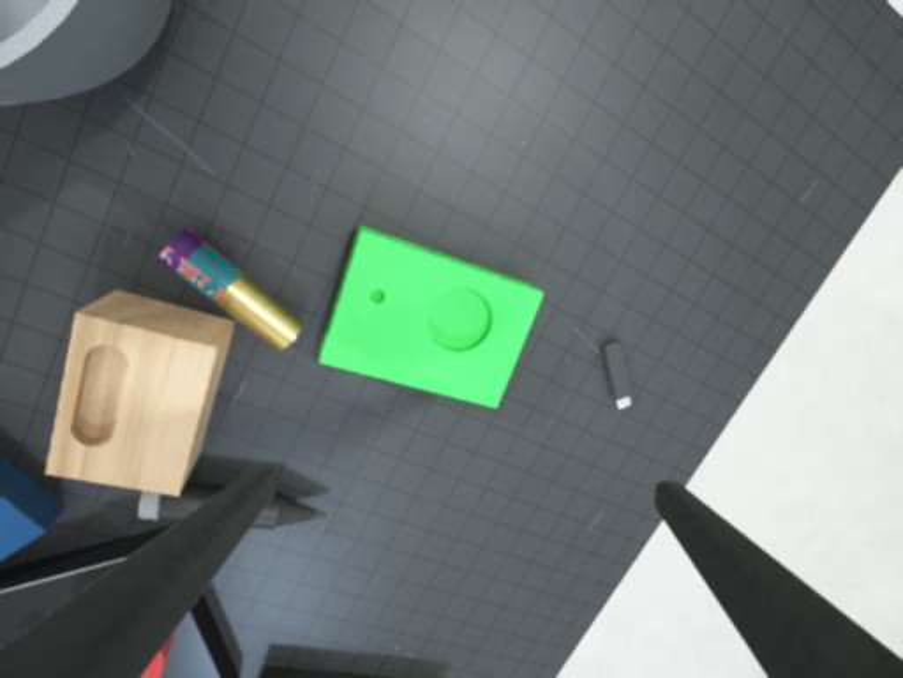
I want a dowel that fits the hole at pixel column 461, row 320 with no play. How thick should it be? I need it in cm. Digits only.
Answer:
3
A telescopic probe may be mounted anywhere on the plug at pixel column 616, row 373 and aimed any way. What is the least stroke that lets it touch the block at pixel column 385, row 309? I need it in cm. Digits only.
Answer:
6
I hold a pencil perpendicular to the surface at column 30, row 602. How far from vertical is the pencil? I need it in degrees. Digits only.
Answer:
0
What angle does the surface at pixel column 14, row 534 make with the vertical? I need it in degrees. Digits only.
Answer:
90
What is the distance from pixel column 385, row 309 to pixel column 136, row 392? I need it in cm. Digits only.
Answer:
11
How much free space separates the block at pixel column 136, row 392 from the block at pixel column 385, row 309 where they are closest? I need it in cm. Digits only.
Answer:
4
